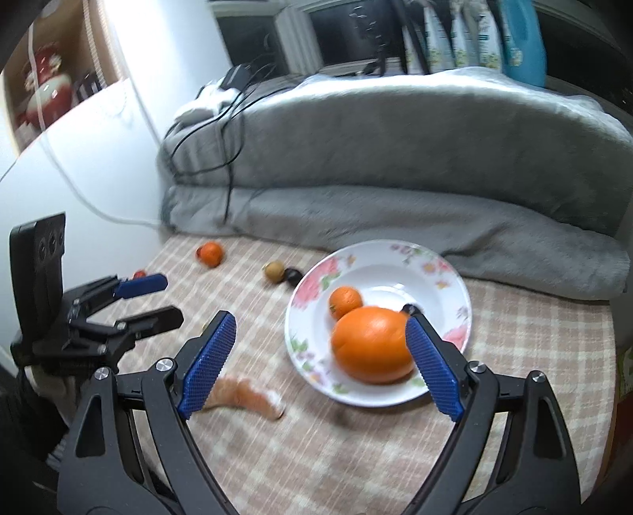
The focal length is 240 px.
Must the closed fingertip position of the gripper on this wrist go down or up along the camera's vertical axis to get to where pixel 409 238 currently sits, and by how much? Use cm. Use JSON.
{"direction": "up", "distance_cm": 5.1}

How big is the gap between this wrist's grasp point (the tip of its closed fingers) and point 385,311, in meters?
0.07

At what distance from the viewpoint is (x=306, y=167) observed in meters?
0.32

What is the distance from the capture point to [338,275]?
10.83 inches

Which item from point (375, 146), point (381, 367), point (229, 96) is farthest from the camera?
point (229, 96)

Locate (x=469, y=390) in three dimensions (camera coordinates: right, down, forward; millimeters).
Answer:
(51, 47, 61)

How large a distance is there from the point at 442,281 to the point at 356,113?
7.93 inches

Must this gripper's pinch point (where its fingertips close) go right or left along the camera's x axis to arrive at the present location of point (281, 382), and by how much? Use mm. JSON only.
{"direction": "left", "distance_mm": 39}

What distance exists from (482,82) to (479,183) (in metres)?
0.12

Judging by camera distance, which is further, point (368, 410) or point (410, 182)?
point (410, 182)

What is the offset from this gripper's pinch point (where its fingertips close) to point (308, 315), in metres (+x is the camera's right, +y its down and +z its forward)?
(-0.011, 0.031, 0.117)

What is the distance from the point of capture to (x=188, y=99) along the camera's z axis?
0.47 m

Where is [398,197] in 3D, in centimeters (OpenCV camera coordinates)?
(9.3, -6.3, 27.0)

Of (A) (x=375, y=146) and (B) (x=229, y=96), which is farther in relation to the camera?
(B) (x=229, y=96)

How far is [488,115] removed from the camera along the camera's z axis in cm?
16.4

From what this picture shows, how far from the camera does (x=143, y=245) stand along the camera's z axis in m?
0.46

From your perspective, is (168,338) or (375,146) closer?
(375,146)

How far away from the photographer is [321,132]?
27.2cm

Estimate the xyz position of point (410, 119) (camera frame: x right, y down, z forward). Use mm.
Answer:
(94, -134, 212)

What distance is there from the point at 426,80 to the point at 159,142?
0.55 metres

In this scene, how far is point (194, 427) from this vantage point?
0.19m

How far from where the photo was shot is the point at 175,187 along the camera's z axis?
468mm

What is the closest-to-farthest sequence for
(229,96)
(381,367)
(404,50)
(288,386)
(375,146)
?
1. (381,367)
2. (288,386)
3. (375,146)
4. (404,50)
5. (229,96)

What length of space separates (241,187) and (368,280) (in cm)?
28.3

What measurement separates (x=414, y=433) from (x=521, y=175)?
0.27m

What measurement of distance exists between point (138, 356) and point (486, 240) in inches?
19.63

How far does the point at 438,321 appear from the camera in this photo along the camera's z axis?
0.679ft
